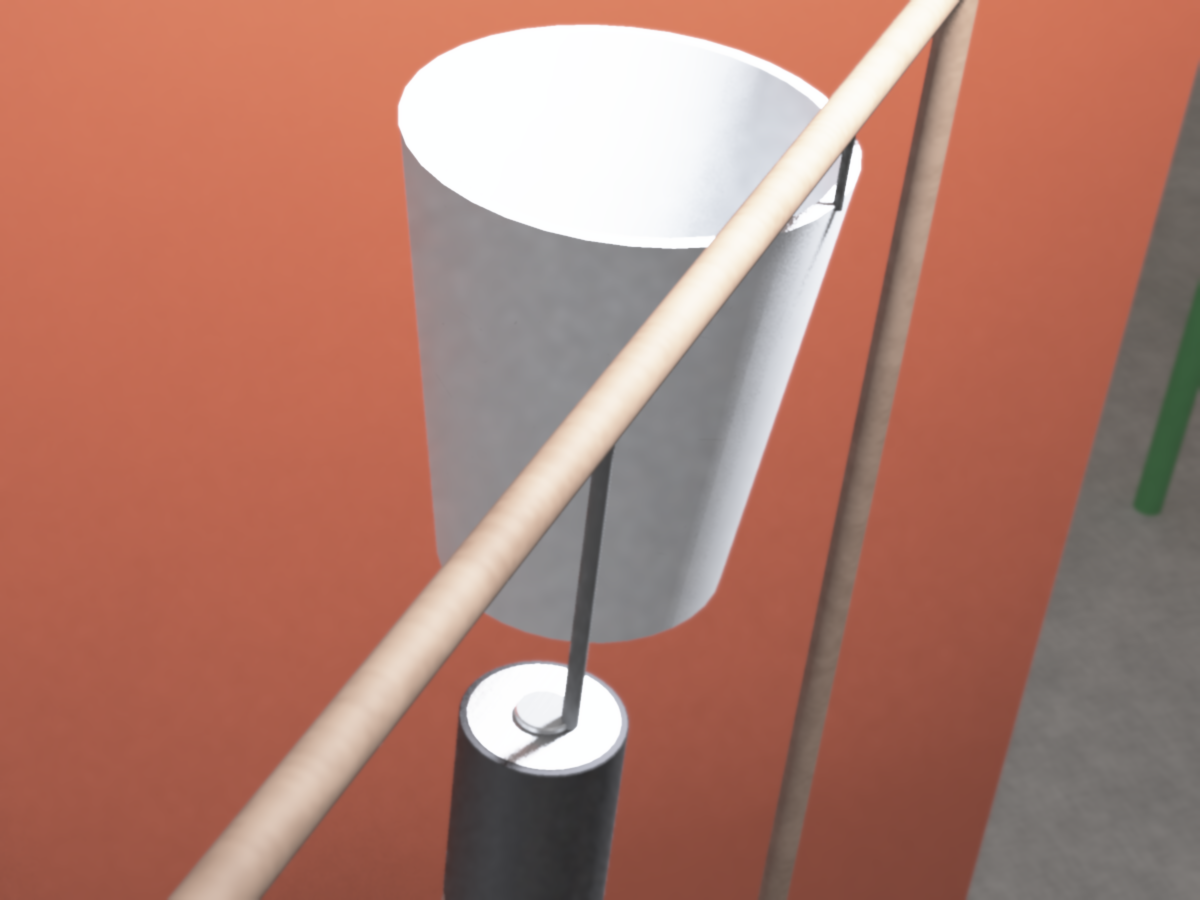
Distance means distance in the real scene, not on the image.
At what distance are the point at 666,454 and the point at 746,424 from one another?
0.02 metres

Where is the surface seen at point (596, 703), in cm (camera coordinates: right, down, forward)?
(-0.1, 3.9, 35.7)

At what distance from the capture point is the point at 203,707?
774 mm

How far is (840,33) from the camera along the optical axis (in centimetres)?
71.6

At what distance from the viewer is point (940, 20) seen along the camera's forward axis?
43.1 centimetres

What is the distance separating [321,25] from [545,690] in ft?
1.09

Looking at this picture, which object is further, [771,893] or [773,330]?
[771,893]

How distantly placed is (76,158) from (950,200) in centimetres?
29.4

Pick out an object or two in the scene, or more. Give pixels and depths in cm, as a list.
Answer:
- cup (586, 294): 40.4 cm

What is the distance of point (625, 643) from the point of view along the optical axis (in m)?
0.84

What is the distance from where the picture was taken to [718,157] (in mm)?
469

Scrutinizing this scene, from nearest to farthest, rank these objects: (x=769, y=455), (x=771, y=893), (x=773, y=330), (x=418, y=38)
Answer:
(x=773, y=330)
(x=771, y=893)
(x=418, y=38)
(x=769, y=455)

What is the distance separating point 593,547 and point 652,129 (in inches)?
6.40

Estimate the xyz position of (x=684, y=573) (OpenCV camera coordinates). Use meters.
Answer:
(0.017, 0.024, 0.459)

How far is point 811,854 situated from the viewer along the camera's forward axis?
952mm

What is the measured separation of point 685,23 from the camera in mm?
691

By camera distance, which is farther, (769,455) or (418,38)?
(769,455)

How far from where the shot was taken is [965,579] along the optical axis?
0.89 metres
